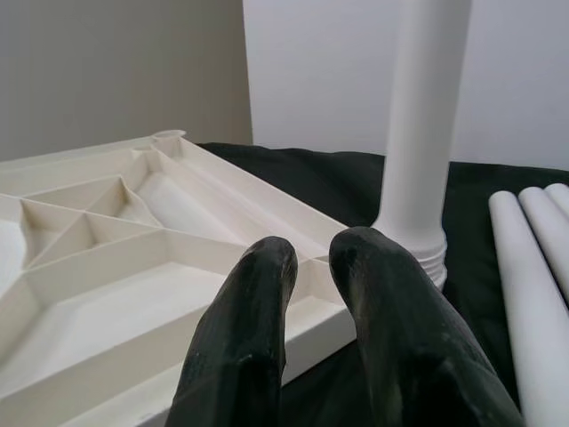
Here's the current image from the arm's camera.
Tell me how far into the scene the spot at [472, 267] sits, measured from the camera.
Its depth is about 10.8 in.
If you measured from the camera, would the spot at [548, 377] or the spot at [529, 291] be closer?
The spot at [548, 377] is nearer.
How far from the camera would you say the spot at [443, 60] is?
Maybe 7.8 in.
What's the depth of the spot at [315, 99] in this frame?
About 23.3 in from the camera.
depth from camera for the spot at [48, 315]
Maybe 8.2 in.
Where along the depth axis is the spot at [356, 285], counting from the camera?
Roughly 3.1 in.
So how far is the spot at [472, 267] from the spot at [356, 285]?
About 9.3 in, straight-line.
